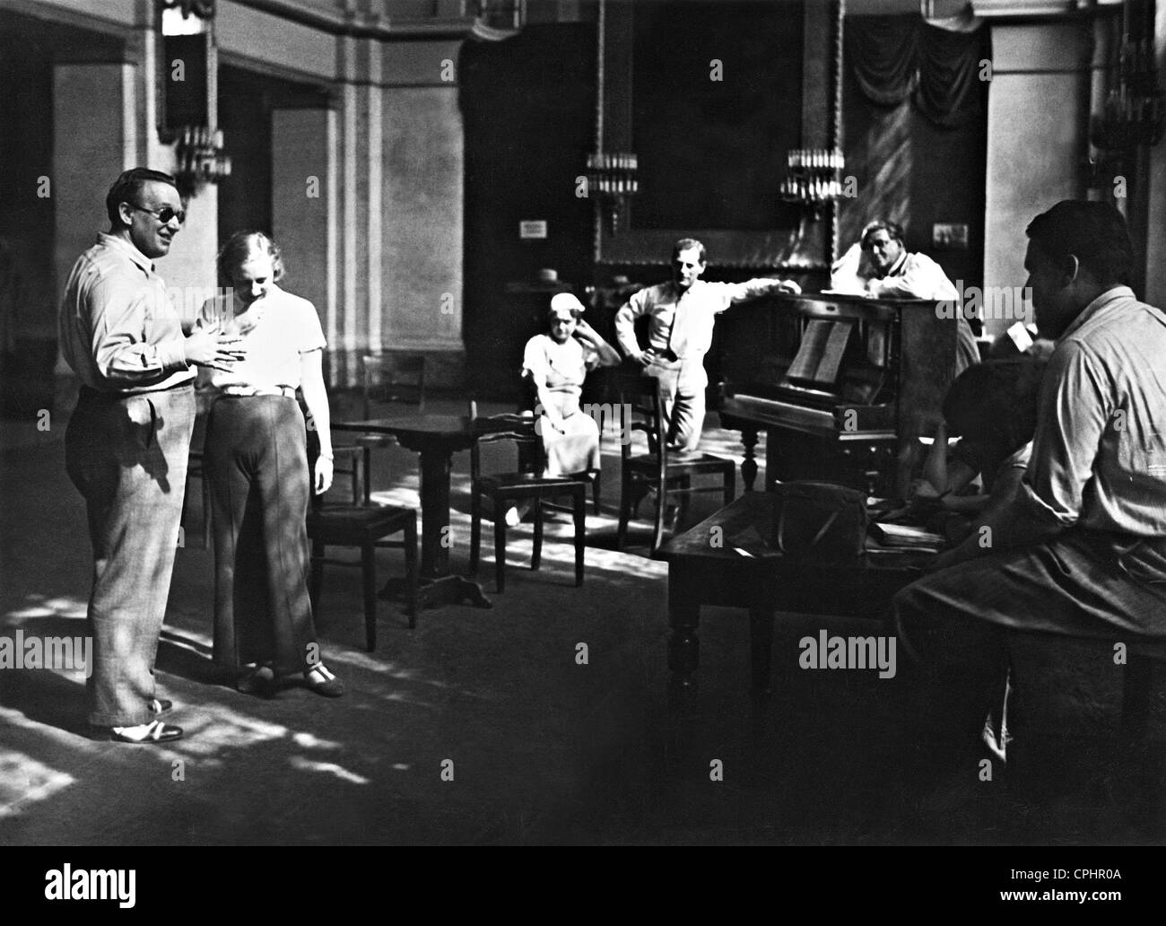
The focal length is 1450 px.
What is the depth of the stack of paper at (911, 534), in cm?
446.9
